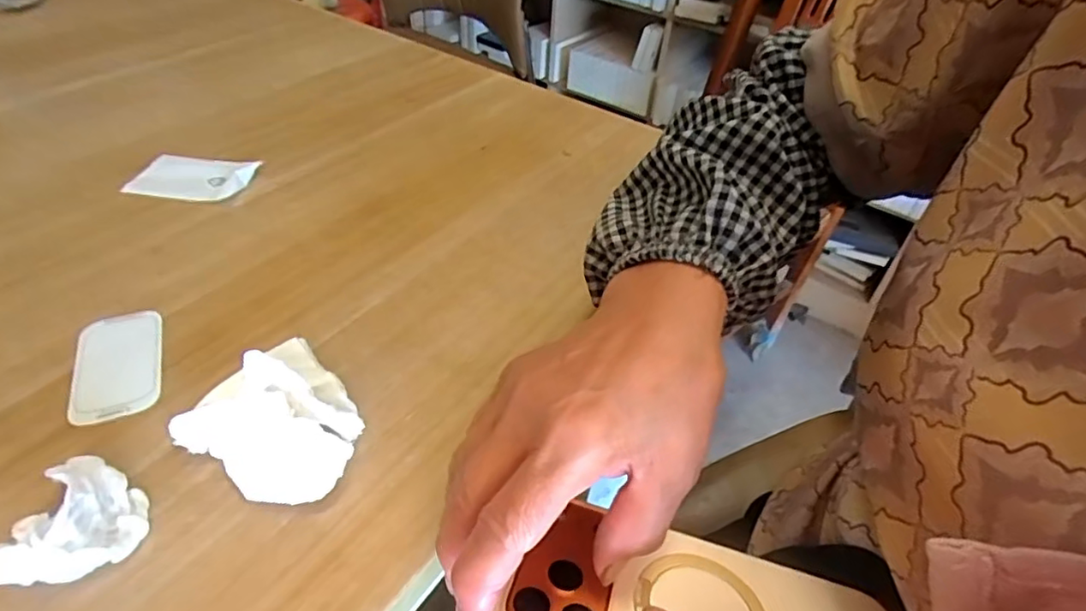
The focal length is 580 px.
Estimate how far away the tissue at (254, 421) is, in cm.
28.2
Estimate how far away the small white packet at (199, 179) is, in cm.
45.1
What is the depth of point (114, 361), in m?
0.321
